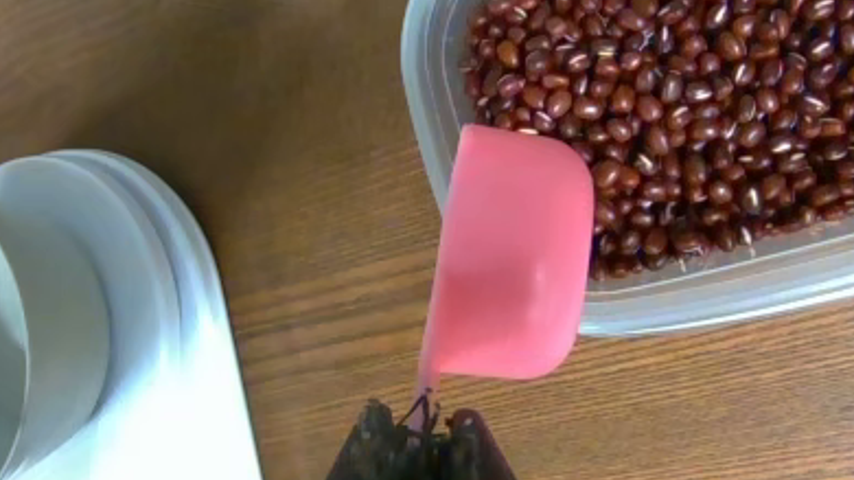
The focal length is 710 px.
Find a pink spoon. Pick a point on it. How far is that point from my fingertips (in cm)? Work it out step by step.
Where the fingertips would meet: at (432, 444), depth ≈ 9.5 cm
Pink spoon: at (515, 229), depth ≈ 10.8 cm
Forward = object depth - fingertip depth = 10.8 - 9.5 = 1.3 cm
Right of the fingertips ≈ 1.2 cm
Down from the fingertips ≈ -2.8 cm
Distance = sqrt(forward^2 + right^2 + down^2) = sqrt(1.3^2 + 1.2^2 + (-2.8)^2) = 3.3 cm
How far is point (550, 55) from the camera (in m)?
0.195
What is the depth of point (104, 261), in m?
0.278
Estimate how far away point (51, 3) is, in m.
0.350
